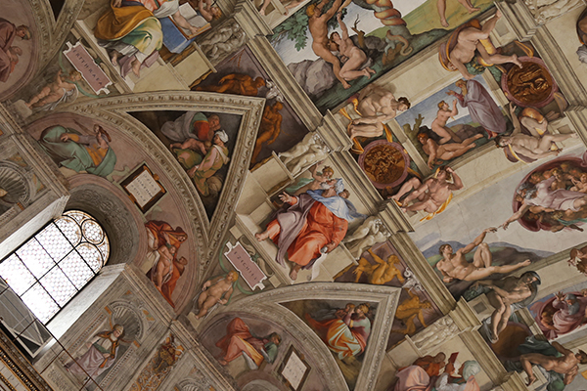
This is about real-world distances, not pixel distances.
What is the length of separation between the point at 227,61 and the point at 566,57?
5790 millimetres

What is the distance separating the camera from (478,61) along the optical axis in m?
13.0

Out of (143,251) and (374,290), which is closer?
(143,251)

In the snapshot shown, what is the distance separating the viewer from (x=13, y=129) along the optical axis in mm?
11069

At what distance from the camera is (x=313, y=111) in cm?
1340

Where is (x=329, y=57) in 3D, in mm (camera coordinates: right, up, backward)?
(634, 2431, -13138)

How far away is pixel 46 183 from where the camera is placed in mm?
11257

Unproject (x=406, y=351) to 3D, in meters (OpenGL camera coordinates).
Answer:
(2.34, -3.23, -15.29)

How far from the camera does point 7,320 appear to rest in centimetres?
966

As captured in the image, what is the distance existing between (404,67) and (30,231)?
6780 millimetres

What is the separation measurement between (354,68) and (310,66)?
2.58 ft

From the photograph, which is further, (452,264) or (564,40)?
(452,264)

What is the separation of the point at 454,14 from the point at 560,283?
597 cm

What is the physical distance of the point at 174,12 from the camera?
1233 cm

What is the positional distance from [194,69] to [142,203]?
2.43m

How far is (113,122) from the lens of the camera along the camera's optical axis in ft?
41.0

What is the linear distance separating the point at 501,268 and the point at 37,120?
916cm

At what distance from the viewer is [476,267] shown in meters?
14.9

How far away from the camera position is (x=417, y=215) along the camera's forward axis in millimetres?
14323

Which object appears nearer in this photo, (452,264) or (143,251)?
(143,251)

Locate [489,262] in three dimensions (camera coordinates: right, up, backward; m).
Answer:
(3.95, -1.35, -14.85)
